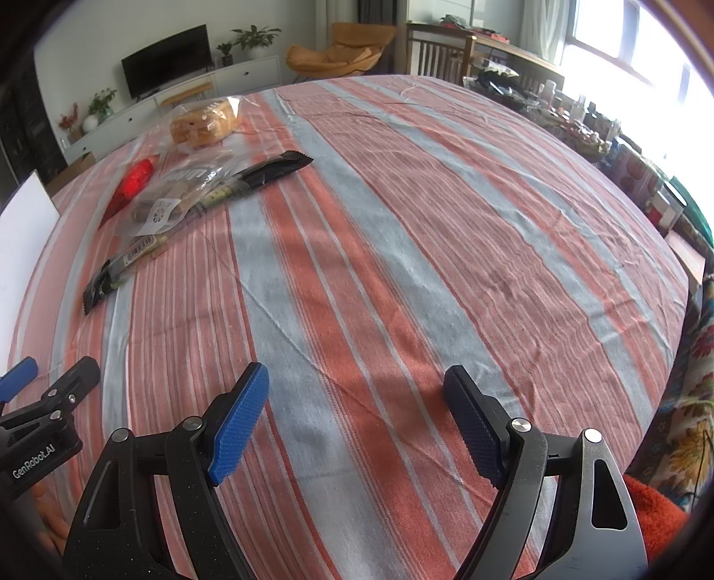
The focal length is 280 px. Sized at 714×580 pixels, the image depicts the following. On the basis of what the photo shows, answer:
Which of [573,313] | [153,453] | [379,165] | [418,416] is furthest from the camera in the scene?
[379,165]

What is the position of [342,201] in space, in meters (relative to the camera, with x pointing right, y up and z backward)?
(-0.008, 0.070, -0.197)

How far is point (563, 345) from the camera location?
129mm

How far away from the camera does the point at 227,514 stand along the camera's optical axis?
0.08 metres

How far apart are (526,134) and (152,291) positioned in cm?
52.0

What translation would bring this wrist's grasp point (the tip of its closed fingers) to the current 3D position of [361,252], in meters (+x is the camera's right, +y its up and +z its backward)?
(0.004, 0.062, -0.038)

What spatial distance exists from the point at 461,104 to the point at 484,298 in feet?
1.40

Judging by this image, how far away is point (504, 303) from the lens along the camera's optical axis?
0.15 metres

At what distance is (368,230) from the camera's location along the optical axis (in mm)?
178

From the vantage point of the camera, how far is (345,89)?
40.2 cm

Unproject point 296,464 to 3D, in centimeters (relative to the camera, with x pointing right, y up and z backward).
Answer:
(-2.5, -7.3, -10.1)

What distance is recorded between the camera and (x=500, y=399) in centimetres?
11.5

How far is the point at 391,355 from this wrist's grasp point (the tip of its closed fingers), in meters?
0.02

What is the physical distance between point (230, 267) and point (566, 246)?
0.26 metres

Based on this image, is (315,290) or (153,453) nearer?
(153,453)

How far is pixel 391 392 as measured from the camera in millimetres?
119

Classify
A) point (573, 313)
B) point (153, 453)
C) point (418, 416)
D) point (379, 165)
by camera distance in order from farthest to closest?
point (379, 165)
point (573, 313)
point (418, 416)
point (153, 453)

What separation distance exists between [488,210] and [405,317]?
12.6cm

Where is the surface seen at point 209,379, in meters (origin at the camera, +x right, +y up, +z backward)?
(-0.073, -0.043, -0.121)

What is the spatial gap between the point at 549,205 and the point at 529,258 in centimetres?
9.9

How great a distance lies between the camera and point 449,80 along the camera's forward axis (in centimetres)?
146.9

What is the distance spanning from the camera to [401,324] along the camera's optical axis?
140mm

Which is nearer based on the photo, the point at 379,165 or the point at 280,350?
the point at 280,350

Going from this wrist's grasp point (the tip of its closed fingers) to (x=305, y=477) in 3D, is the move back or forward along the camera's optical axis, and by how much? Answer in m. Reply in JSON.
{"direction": "back", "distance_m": 0.032}

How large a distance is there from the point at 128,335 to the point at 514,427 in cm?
20.7

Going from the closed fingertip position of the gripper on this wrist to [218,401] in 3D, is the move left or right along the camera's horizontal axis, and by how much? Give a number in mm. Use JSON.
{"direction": "left", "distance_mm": 49}

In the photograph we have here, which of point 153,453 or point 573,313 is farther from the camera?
point 573,313
